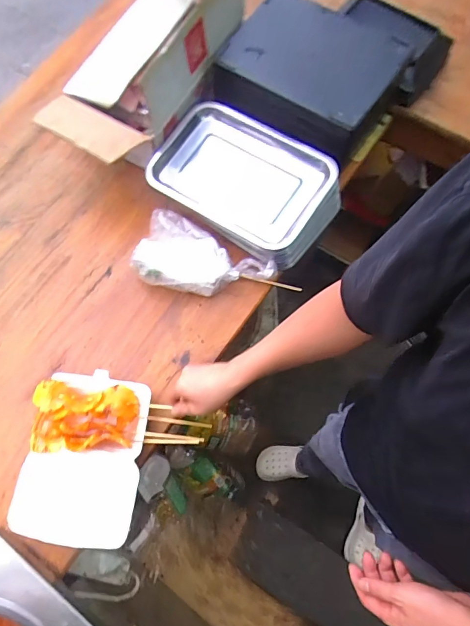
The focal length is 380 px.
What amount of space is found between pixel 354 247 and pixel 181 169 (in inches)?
28.69

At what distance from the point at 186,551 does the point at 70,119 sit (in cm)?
120.9

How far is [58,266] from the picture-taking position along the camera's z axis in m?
0.757

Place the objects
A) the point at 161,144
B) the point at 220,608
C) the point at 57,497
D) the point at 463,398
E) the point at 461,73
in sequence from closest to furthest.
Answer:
the point at 463,398
the point at 57,497
the point at 161,144
the point at 461,73
the point at 220,608

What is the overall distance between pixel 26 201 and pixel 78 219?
4.95 inches

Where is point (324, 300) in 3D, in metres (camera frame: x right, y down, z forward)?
(0.111, -0.012, 0.502)

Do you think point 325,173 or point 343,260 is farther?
point 343,260

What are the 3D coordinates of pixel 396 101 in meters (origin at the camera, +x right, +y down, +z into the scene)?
(0.312, -0.407, 0.836)

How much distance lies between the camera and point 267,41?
30.96 inches

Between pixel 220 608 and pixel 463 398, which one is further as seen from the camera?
pixel 220 608

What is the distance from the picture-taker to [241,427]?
102.4cm

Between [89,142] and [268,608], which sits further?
[268,608]

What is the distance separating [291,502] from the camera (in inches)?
48.45

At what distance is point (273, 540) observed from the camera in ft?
3.349

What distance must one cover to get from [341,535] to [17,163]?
1373 millimetres

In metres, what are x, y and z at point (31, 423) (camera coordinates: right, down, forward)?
(-0.351, 0.192, 0.613)

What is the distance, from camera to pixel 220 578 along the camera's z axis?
1141mm

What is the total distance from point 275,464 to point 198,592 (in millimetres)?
467

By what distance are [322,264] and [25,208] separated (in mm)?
908

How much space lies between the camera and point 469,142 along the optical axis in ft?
2.819

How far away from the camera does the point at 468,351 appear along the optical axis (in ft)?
0.956

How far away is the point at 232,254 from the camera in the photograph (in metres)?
0.758

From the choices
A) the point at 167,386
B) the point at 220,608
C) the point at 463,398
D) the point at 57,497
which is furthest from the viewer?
the point at 220,608
